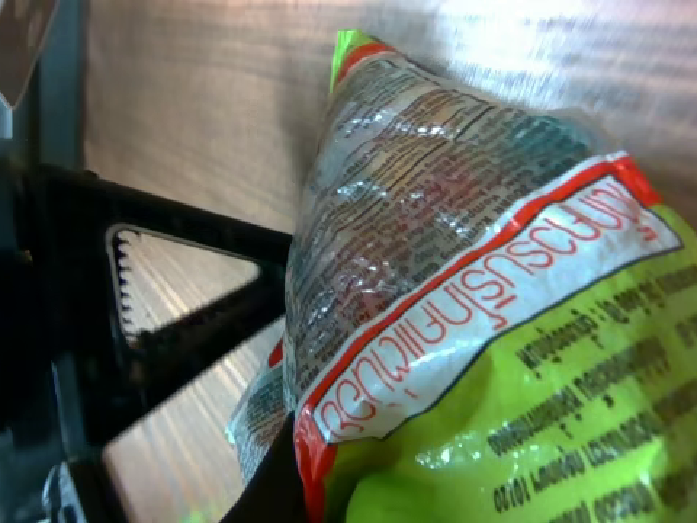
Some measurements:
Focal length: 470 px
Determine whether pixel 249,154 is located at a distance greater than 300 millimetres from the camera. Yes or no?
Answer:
no
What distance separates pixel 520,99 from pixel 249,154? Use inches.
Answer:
~4.4 inches
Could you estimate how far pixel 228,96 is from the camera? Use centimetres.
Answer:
I'd say 19.2 centimetres.
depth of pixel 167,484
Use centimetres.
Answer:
Estimated at 27.9 centimetres.
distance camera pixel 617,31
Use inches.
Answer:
Looks like 3.5 inches.
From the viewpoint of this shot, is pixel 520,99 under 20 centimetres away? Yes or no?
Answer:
yes
